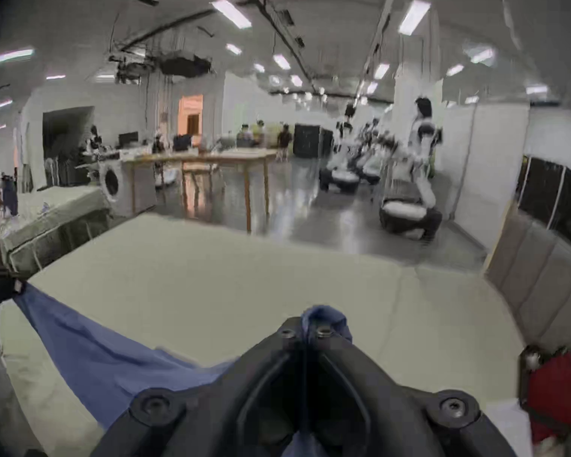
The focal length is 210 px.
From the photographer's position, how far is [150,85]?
5.409 m

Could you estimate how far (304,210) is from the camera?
277.5cm

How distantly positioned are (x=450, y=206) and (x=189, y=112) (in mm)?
7905

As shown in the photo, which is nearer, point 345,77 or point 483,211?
point 483,211

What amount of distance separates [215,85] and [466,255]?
25.062 feet

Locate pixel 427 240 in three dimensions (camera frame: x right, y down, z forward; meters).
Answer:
(1.545, 0.129, 1.982)

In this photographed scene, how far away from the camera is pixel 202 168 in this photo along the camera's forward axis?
2.867 metres

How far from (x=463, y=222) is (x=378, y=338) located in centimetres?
275.8

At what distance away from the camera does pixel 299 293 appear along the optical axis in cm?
65.9

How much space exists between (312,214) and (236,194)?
140.9 cm

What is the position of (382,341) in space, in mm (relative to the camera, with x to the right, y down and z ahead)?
(252, 300, 470)

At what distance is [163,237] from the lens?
3.135ft

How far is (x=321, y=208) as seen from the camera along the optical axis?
2895mm

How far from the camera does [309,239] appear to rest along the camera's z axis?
202.4cm

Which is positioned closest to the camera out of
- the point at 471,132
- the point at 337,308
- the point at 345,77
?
the point at 337,308

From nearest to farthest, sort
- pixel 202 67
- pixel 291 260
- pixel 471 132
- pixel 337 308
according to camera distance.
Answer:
pixel 337 308 < pixel 291 260 < pixel 471 132 < pixel 202 67

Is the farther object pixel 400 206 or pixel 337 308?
pixel 400 206

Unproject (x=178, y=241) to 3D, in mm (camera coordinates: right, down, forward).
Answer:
(-510, 58, 933)

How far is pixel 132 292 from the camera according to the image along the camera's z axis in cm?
58.8

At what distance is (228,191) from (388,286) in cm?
323.4

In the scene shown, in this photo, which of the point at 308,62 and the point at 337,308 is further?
the point at 308,62

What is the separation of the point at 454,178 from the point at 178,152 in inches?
147.04

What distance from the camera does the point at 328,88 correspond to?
6920 mm
